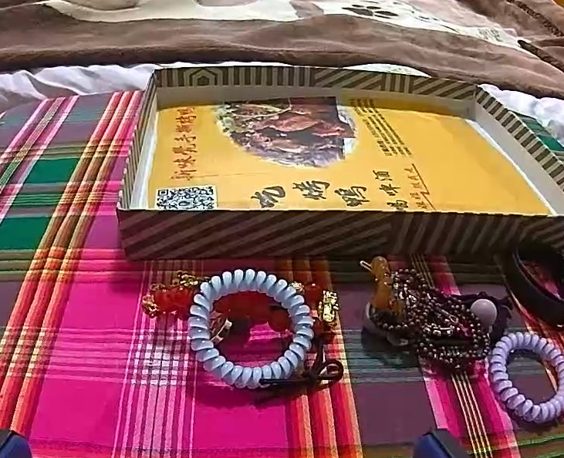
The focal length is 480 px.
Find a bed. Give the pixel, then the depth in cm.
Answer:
(230, 18), 88.1 cm

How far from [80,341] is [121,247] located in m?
0.072

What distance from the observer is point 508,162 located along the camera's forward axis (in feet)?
1.303

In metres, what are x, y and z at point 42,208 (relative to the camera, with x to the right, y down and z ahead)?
(-0.161, -0.018, 0.293)

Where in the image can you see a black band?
(538, 282)

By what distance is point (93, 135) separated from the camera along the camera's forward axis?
1.244 feet

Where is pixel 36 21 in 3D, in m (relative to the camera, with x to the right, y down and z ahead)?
(-0.431, -0.400, 0.732)

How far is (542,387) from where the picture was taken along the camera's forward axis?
210 millimetres

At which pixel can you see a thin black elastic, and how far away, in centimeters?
(309, 382), 20.3 centimeters

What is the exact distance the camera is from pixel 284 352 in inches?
8.52

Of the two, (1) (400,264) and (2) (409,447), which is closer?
(2) (409,447)

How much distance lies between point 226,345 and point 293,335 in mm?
33

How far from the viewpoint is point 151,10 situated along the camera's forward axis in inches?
34.50

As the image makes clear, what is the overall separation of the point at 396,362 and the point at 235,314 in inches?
3.17

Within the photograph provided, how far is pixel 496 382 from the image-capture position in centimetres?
20.5

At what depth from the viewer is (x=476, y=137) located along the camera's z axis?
0.428 meters

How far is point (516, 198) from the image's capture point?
34.7 centimetres

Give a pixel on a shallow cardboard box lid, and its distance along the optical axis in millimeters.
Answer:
[307,232], 257 millimeters

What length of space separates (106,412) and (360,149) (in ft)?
0.899

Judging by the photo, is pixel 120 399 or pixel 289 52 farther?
pixel 289 52

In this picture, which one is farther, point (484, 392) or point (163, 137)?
point (163, 137)
